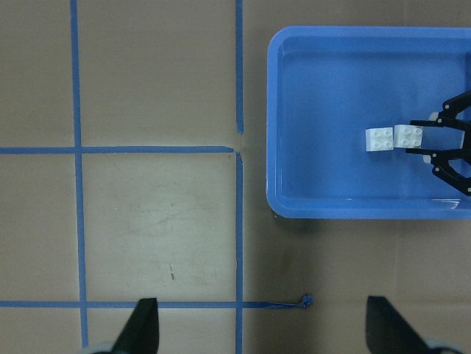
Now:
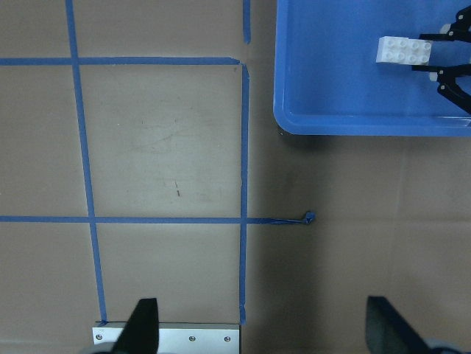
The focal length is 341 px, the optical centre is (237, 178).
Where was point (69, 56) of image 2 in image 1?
[73, 145]
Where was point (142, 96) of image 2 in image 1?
[140, 181]
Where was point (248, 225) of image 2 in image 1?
[244, 309]
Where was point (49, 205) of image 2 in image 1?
[41, 289]
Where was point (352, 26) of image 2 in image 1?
[339, 118]
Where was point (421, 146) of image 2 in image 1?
[414, 228]
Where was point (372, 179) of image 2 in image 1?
[368, 261]
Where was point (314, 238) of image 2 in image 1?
[313, 324]
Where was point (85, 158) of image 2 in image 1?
[80, 241]
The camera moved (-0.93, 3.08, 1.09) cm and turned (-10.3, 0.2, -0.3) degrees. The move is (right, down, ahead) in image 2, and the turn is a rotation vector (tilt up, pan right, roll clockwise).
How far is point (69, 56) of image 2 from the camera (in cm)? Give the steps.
Same point in image 1: (73, 145)
Lens distortion: small
With the camera's turn undone = (73, 145) rotated by (10.3, -0.2, 0.3) degrees = (66, 80)
Shift in y = 80 - 56 = 24 px
Pixels from centre = 80 - 178 = -98 px
Depth = (focal length × move down - pixels from centre × move ahead) / shift = (341 × 3.08 - (-98) × 1.09) / 24 = (1050.28 - (-106.82)) / 24 = 1157.1 / 24 = 48.2 cm
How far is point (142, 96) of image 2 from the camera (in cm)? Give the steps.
Same point in image 1: (140, 181)
Lens distortion: small
With the camera's turn undone = (140, 181) rotated by (10.3, -0.2, 0.3) degrees = (137, 119)
Shift in y = 119 - 96 = 23 px
Pixels from centre = 119 - 178 = -59 px
Depth = (focal length × move down - pixels from centre × move ahead) / shift = (341 × 3.08 - (-59) × 1.09) / 23 = (1050.28 - (-64.31)) / 23 = 1114.59 / 23 = 48.5 cm
